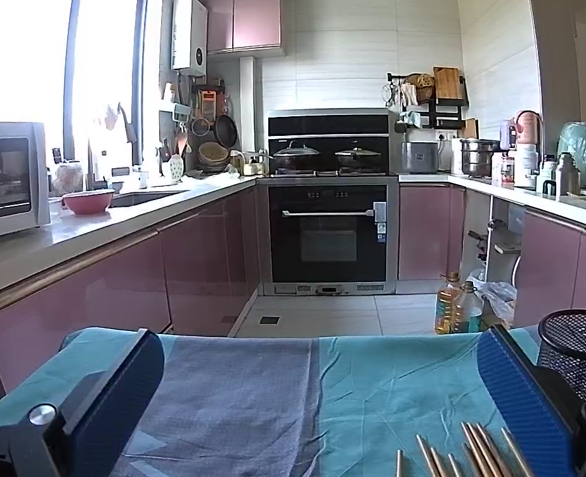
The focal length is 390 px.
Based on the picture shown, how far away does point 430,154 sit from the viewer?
8.055ft

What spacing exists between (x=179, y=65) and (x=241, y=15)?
63.9 cm

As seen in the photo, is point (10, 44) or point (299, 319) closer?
point (10, 44)

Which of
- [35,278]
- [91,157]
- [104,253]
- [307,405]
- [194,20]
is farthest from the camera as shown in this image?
[194,20]

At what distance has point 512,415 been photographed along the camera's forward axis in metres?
0.082

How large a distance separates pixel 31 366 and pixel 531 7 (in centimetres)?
233.3

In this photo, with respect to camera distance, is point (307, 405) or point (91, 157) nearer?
point (307, 405)

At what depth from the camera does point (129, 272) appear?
96.6 centimetres

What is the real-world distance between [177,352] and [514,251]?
1.625 m

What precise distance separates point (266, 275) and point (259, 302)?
192mm

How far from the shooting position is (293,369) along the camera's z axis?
1.286ft

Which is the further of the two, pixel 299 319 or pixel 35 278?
pixel 299 319

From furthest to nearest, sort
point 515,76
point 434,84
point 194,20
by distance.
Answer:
1. point 434,84
2. point 194,20
3. point 515,76

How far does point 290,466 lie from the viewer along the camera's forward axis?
260 millimetres

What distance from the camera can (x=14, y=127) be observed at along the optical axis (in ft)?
2.201

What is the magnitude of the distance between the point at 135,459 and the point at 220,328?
1565 millimetres

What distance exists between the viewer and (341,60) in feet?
9.081

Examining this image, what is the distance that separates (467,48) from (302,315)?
2.287 meters

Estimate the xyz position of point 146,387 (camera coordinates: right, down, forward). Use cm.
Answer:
(-4.1, 4.1, 9.8)

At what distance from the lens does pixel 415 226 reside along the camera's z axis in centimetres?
243.2

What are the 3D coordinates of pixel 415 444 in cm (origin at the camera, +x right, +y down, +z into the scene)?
(9.5, 16.7, 27.3)

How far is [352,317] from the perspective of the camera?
2247 millimetres

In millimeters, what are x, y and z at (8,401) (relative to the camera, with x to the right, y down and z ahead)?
(-293, 169, 295)
